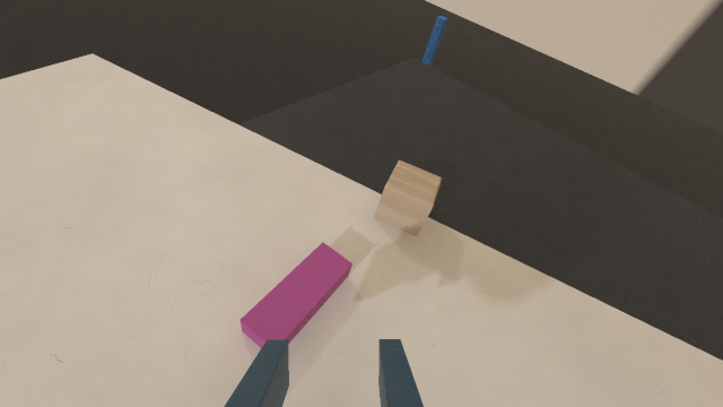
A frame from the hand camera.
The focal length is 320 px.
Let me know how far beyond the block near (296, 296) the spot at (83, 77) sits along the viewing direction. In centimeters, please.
11.8cm
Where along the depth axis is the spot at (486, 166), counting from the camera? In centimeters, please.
33.9cm
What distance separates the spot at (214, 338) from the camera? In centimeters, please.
17.3cm
